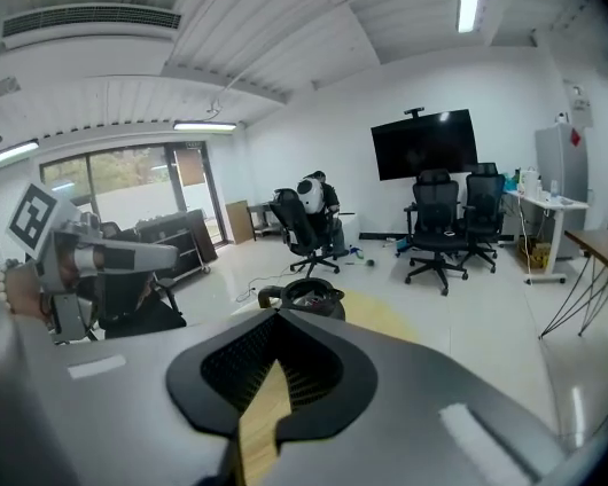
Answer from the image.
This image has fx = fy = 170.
The teapot at <305, 295> is how far from the camera?
=> 1 foot
Please tell me the depth of the spot at <126, 221> as seen from the camera.
=> 8 feet
Compute the depth of the spot at <437, 280> in camera coordinates.
=> 5 feet
How far is the spot at <438, 255> from where the picture was taken?
=> 5 feet
Camera distance of the spot at <193, 281>?
=> 8 feet
